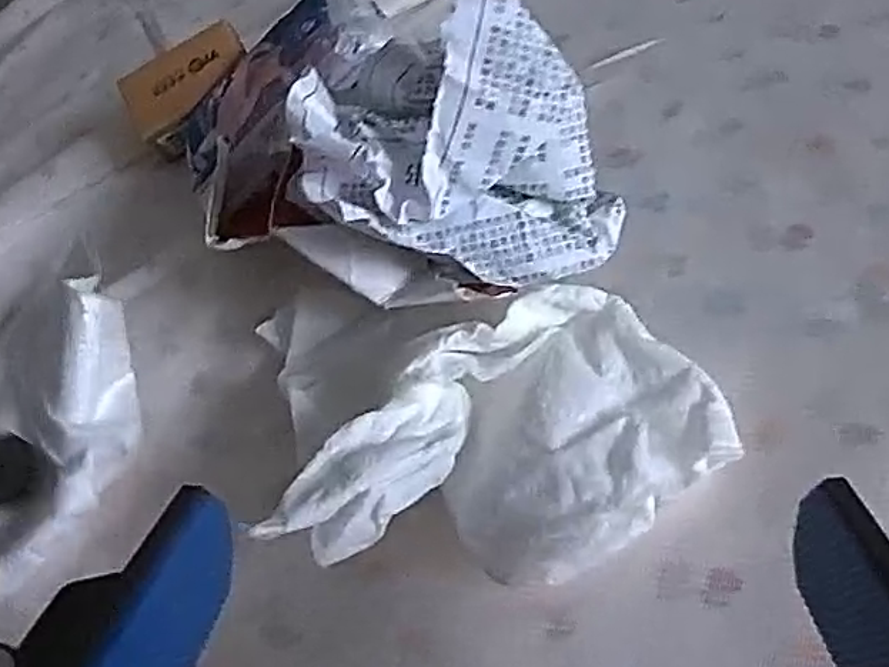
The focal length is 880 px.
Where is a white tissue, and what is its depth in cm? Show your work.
Location: (558, 426)
Edge pixels: (496, 324), (496, 577)
Size in the image = 577 - 324 = 253 px
True size ≈ 4.8 cm
Distance = focal length * true size / size in the image = 880 * 4.8 / 253 = 16.7 cm
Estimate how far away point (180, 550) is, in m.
0.10
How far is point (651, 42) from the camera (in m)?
0.27
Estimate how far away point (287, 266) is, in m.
0.24
